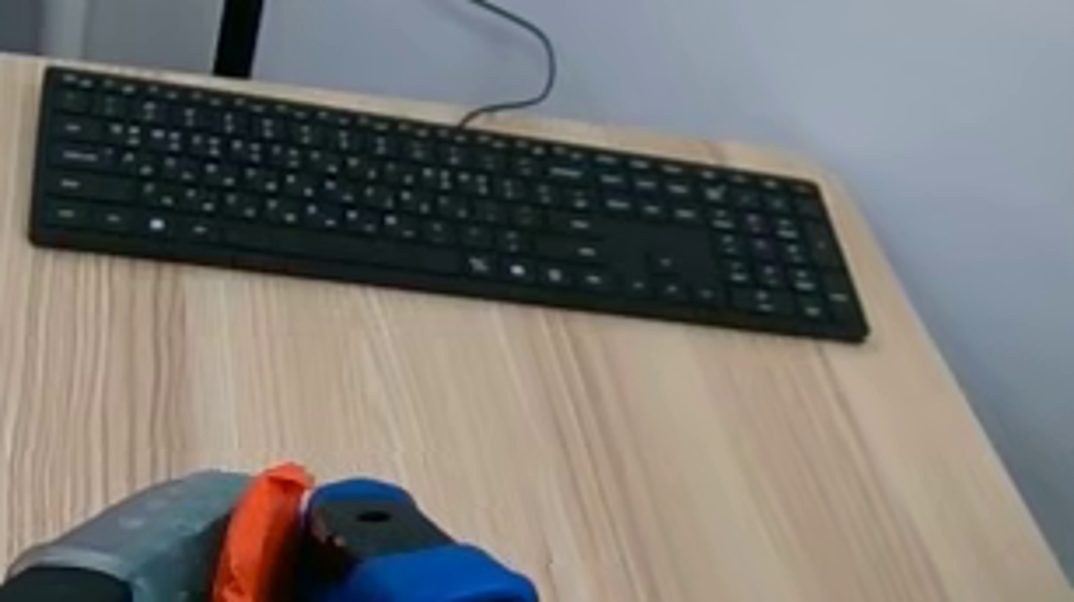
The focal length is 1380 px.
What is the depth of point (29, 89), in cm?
66.1
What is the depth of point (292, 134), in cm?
66.3
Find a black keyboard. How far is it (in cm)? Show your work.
Position in the image: (222, 176)
Endpoints: (36, 155), (839, 251)
Size in the image = sqrt((839 - 36)^2 + (251 - 155)^2) = 809 px
Actual size: about 40.5 cm
Depth = focal length * actual size / size in the image = 1380 * 40.5 / 809 = 69.1 cm
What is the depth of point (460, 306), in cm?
63.7
